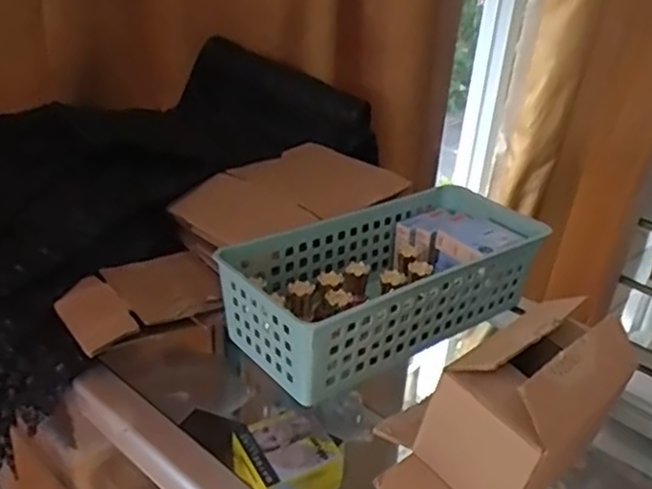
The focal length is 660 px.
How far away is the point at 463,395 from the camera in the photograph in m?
0.41

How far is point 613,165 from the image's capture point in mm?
1515

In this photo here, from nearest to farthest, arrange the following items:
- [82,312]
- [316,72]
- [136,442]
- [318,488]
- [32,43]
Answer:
[136,442]
[82,312]
[318,488]
[32,43]
[316,72]

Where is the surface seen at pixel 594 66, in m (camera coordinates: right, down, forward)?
(0.514, -0.340, 1.246)

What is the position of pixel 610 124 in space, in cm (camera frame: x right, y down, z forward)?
(63.4, -26.7, 143.9)

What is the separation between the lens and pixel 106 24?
734mm

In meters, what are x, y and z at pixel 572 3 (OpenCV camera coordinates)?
(0.412, -0.402, 1.096)

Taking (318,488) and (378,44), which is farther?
(378,44)

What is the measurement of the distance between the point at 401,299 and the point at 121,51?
468 millimetres

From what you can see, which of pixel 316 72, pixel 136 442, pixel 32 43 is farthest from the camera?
pixel 316 72

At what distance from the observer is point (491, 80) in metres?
1.38

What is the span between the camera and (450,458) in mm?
423

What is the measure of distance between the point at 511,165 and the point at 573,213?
0.28 meters

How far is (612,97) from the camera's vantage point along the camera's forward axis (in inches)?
54.71

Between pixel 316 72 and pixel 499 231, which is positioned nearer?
pixel 499 231

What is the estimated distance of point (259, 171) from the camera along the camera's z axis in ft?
2.37

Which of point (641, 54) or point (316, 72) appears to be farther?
point (641, 54)

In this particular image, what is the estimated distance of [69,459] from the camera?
0.80 metres

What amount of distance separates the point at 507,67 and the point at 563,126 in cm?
19.9

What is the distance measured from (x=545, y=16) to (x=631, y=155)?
585 millimetres

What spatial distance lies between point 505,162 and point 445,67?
0.44 metres

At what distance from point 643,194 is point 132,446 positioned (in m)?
1.61

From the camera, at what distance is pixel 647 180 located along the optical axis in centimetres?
169.8
